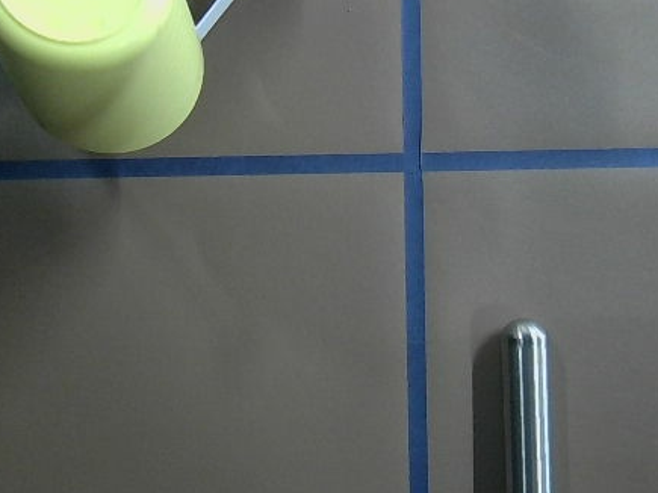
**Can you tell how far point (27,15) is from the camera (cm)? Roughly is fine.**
21 cm

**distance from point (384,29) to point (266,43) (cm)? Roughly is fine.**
6 cm

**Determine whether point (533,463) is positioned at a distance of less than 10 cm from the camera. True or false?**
False

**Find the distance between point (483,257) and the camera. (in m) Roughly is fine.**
0.36 m

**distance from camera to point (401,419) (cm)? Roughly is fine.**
36 cm

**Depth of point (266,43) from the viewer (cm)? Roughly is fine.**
36 cm

